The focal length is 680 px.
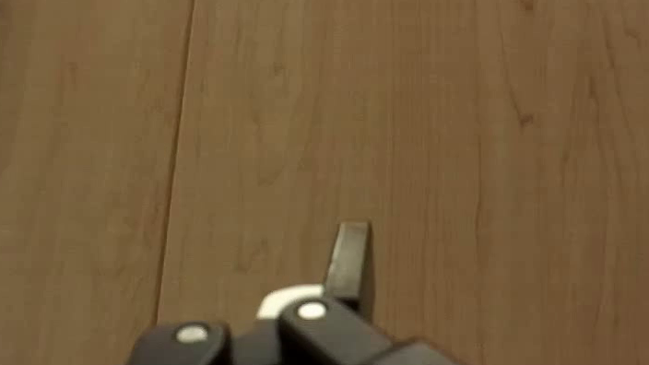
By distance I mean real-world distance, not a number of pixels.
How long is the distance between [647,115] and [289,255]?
19.4 cm

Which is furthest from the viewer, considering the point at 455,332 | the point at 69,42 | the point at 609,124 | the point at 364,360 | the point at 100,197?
the point at 69,42

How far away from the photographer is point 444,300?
307 millimetres

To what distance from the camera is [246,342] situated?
119mm

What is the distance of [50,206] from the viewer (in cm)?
49.8

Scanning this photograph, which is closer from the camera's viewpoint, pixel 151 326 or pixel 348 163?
pixel 348 163

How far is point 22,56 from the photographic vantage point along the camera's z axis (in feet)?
1.845

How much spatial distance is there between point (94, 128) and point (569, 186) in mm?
333

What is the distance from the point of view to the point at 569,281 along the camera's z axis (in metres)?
0.275

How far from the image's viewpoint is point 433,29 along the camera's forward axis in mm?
345

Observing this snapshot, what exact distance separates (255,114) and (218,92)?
36mm

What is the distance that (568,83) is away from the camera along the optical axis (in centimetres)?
29.5

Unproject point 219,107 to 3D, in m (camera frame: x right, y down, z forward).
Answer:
(-0.061, -0.045, 0.423)

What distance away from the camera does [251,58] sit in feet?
1.369

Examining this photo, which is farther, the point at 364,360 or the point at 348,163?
the point at 348,163

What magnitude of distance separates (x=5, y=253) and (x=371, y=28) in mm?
315

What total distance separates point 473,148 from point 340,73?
96 millimetres

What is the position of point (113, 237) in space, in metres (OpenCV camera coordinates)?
(-0.130, 0.034, 0.452)

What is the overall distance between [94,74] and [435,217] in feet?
0.966

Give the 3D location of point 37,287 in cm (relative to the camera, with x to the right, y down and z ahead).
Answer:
(-18.7, 6.9, 48.5)

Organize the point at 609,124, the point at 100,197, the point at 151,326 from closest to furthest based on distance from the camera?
the point at 609,124, the point at 151,326, the point at 100,197

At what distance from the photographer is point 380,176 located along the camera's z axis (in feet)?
1.128

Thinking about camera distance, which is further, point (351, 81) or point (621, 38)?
point (351, 81)
